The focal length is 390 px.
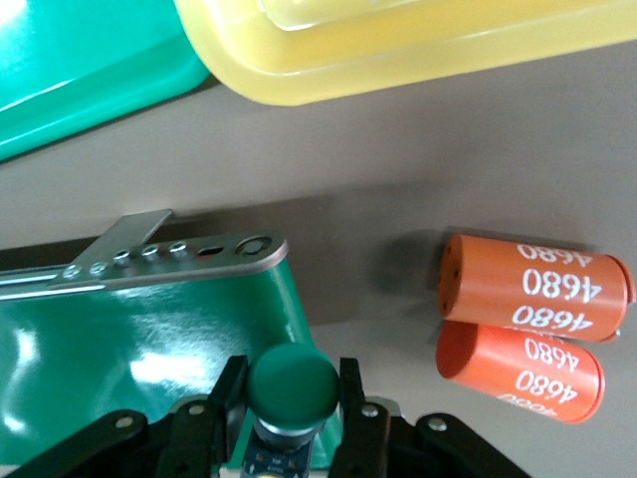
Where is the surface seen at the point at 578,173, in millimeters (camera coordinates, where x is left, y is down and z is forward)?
(-124, -32, 184)

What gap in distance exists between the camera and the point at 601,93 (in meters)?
0.163

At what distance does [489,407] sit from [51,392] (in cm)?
29.4

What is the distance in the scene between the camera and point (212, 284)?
0.160m

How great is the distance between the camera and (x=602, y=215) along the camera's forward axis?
0.636 feet

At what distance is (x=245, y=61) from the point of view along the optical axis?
149mm

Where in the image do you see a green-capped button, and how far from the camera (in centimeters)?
(293, 383), 14.0 centimeters

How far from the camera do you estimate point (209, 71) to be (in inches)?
6.23

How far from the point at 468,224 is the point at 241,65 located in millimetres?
138

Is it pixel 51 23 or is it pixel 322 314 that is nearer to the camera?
pixel 51 23

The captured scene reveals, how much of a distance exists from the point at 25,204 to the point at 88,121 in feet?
0.346

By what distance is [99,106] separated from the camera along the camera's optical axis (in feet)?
0.564

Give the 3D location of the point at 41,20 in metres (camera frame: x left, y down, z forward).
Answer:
(0.129, -0.102, 0.176)

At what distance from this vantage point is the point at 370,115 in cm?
18.2

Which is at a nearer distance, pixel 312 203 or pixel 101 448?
pixel 101 448

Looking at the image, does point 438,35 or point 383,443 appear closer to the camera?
point 383,443

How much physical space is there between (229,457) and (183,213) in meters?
0.142

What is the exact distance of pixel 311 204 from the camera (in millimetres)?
212
